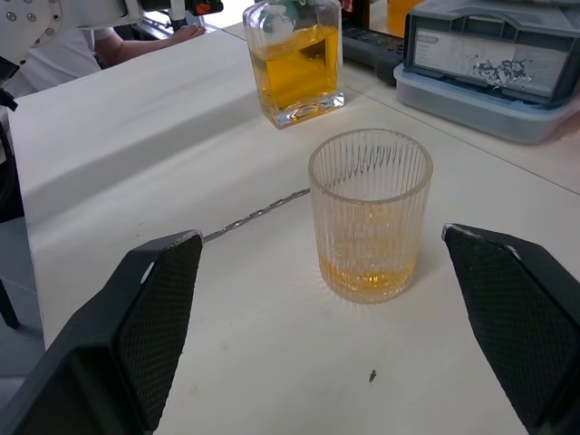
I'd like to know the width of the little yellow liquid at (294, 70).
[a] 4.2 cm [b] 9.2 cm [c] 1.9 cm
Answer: b
